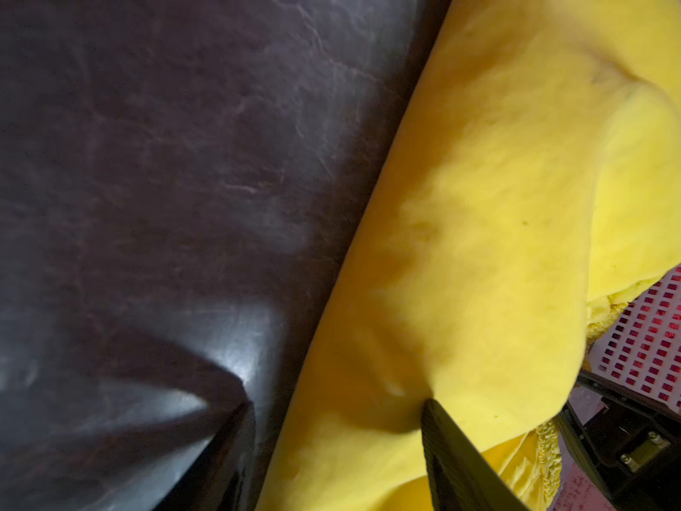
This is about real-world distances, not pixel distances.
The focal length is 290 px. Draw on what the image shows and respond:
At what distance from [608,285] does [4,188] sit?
0.691ft

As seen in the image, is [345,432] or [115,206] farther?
[345,432]

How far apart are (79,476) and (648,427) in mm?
294

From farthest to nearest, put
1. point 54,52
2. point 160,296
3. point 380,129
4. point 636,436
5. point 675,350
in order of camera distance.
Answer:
point 675,350
point 636,436
point 380,129
point 160,296
point 54,52

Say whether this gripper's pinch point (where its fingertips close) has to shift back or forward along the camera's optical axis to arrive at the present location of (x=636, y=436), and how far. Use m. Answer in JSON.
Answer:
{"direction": "forward", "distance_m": 0.095}

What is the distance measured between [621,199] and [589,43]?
0.06 m

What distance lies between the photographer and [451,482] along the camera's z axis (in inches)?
2.83

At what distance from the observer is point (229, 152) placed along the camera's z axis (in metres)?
0.07

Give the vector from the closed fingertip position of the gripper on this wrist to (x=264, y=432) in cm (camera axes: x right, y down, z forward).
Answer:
(-2.7, 1.1, 1.2)

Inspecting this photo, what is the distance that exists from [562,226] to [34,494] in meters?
0.15

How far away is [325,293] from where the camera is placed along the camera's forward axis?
10.6cm

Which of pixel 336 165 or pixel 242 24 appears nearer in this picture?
pixel 242 24

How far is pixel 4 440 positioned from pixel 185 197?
0.06 metres

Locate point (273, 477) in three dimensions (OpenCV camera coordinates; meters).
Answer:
(-0.022, 0.070, 0.096)

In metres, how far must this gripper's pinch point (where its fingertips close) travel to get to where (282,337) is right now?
0.03

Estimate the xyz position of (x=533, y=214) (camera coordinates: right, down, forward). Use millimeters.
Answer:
(55, -11, 82)

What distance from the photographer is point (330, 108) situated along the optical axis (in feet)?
0.29

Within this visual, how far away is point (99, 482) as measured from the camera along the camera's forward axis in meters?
0.08

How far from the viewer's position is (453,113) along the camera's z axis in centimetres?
8.0

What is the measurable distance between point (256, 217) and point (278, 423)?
0.246 feet

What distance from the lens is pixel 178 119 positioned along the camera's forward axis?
0.07 m

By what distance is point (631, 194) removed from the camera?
104 millimetres

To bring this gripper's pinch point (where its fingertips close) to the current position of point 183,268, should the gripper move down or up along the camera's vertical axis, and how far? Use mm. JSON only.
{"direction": "up", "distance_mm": 47}

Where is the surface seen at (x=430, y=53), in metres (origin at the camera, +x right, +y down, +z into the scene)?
(0.030, -0.064, 0.096)

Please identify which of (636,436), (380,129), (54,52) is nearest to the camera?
(54,52)

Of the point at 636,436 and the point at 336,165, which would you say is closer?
the point at 336,165

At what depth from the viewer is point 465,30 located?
0.264ft
